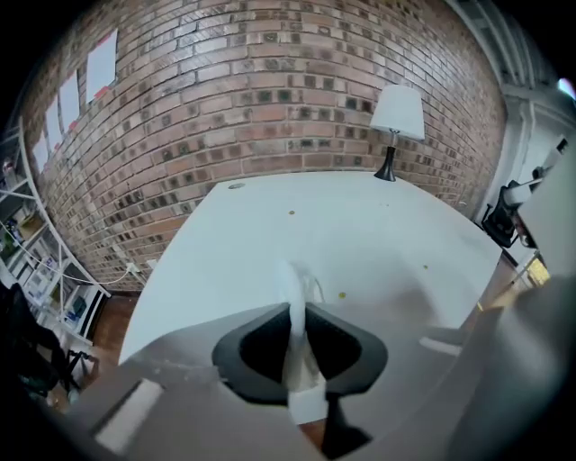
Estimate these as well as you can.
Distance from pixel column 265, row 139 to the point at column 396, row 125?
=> 45 centimeters
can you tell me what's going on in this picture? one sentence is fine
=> it's a wide fisheye view from a gripper over a white table with a lamp on it, in front of a brick wall, with shelves off to the left.
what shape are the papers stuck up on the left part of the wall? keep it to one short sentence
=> they look rectangular.
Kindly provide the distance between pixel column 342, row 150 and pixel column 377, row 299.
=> 58 centimeters
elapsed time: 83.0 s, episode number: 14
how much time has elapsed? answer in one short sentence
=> 83.0 s have elapsed.
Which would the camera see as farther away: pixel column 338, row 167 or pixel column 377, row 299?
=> Pixel column 338, row 167
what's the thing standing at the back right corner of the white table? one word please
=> lamp
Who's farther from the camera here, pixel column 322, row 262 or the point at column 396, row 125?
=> The point at column 396, row 125
